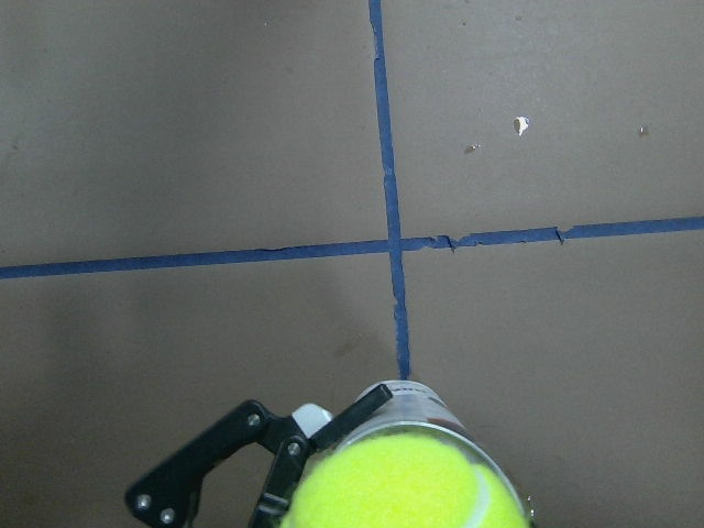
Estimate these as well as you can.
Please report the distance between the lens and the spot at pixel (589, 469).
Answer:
Roughly 36.5 cm.
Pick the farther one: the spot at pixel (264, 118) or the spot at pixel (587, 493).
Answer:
The spot at pixel (264, 118).
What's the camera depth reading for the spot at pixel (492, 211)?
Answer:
Roughly 40.1 cm.
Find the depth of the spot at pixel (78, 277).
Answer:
Roughly 41.5 cm.
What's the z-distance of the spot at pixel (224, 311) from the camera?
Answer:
Roughly 40.2 cm.
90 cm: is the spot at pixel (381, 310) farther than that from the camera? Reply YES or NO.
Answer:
NO.
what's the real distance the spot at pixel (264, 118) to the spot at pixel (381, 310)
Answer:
Roughly 18.8 cm.
